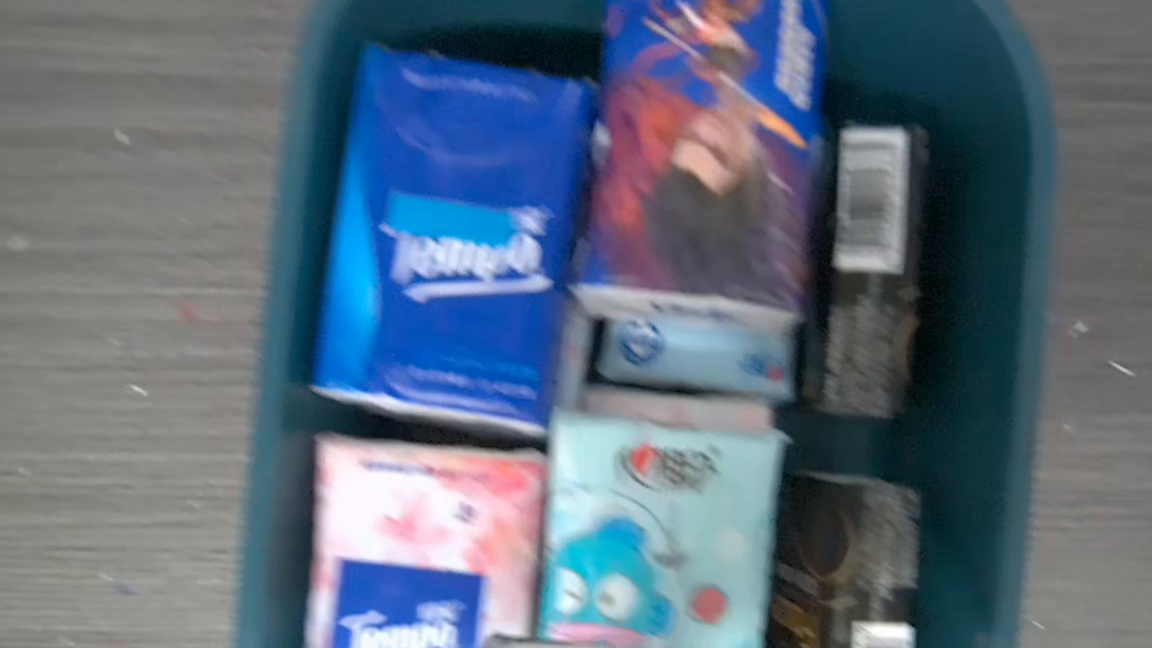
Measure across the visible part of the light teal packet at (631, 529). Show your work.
Real span ≈ 5.0 cm
Edges: (546, 522), (773, 543)
Span in the image = √((773 - 546)² + (543 - 522)²) = 228 px
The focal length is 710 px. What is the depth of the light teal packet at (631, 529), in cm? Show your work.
Depth = focal length × real span / span in the image = 710 × 5.0 / 228 = 15.6 cm
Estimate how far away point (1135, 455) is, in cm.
21.8
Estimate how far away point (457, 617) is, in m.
0.154
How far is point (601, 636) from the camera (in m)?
0.155
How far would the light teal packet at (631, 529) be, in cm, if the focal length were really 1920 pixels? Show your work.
Depth = focal length × real span / span in the image = 1920 × 5.0 / 228 = 42.1 cm
